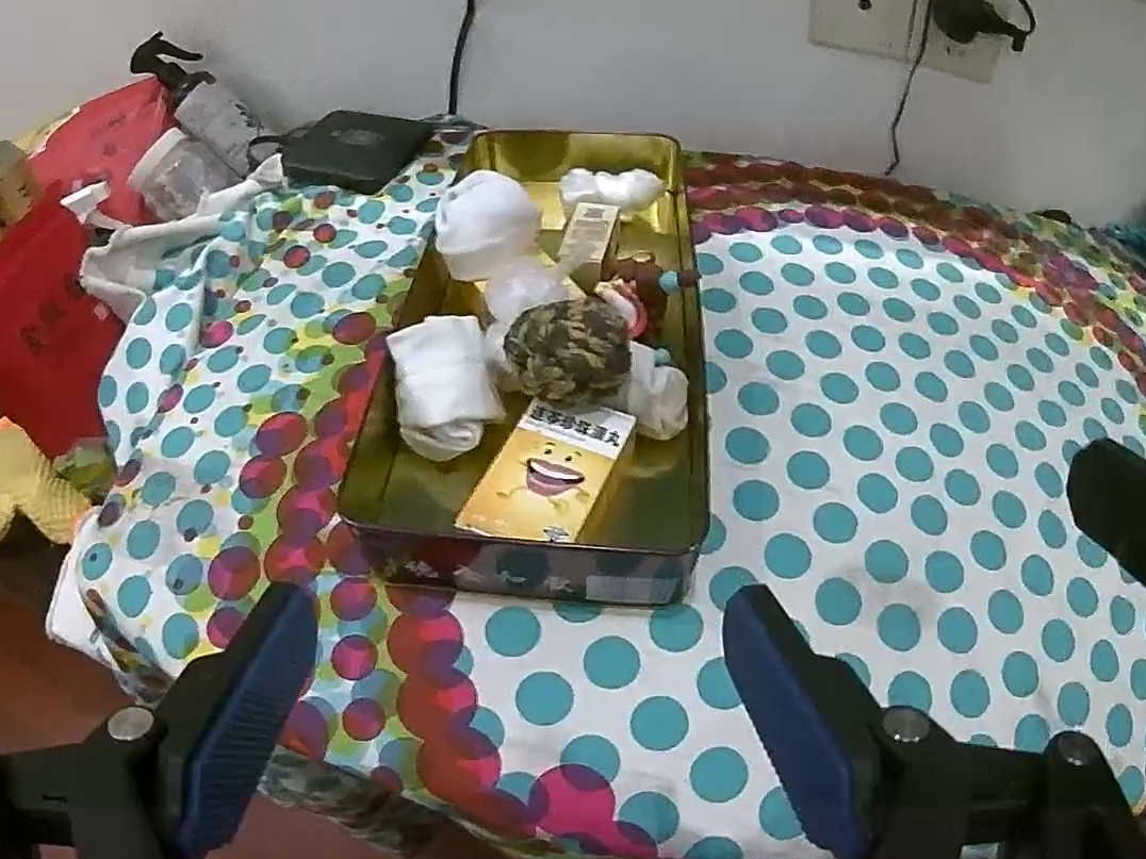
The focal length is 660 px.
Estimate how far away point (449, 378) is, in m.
0.308
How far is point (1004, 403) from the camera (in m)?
0.337
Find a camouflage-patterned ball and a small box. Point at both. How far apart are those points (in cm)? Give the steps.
Camouflage-patterned ball: pixel (567, 349), depth: about 28.6 cm
Small box: pixel (555, 464), depth: about 29.7 cm
Offset in the image plane: about 5.2 cm
Depth offset = 29.7 - 28.6 = 1.1 cm
Total distance = sqrt(offset in the image plane^2 + depth offset^2) = sqrt(5.2^2 + 1.1^2) = 5.3 cm
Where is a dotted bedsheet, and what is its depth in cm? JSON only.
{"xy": [915, 359], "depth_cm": 36.7}
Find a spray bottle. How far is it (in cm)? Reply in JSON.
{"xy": [211, 114], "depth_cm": 53.6}
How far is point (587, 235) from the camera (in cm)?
40.9
